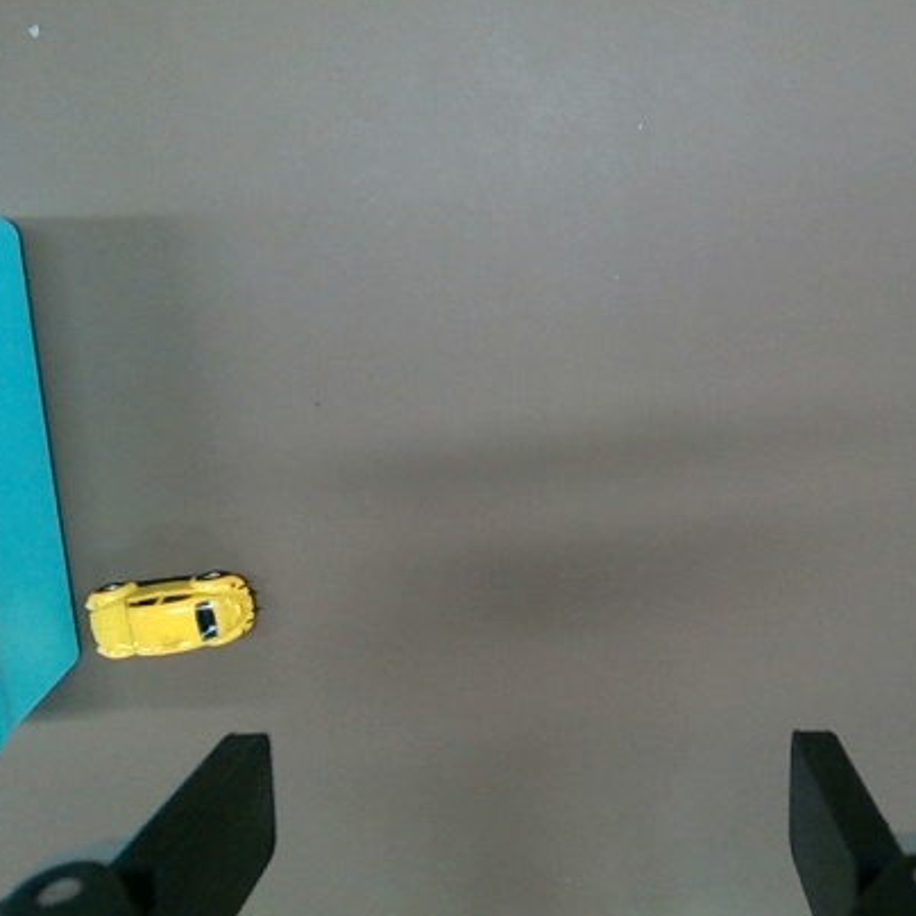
- To grasp the yellow beetle car, what opening width is needed? Reply in plain English.
- The real width of the yellow beetle car is roughly 4.8 cm.
